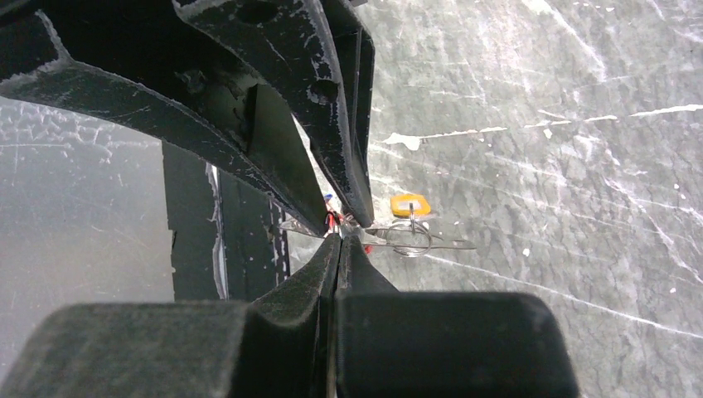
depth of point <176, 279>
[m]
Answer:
0.35 m.
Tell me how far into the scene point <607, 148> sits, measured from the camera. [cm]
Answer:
33 cm.
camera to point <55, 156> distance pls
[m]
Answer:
0.37 m.
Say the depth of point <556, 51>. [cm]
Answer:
33 cm.
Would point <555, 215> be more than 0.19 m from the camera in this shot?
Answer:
Yes.
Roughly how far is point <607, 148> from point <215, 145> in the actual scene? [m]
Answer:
0.35 m.
